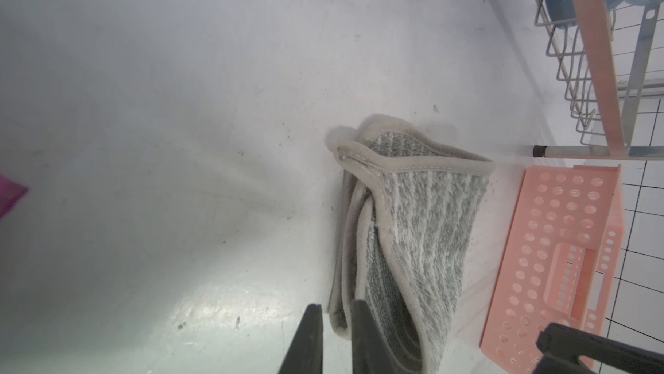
Q: Relative to where the hand is now, is the fabric @ (414,183) left or right?
A: right
Q: Give the up/down error between the gripper's forward axis and the fabric @ (414,183), measured in the wrist camera view. [meters] Just the number. Use signs: + is up.
A: 0.016
Q: Operator question: is the pink basket @ (567,227) to the gripper's left in this view? (yes/no)
A: no
Q: gripper pushed 0.1 metres where it points... still short of the fabric @ (414,183)? (yes/no)
A: no
Q: How far is the pink basket @ (567,227) beyond where the jaws currently end, along the gripper axis? [meters] Just the number.
A: 0.161
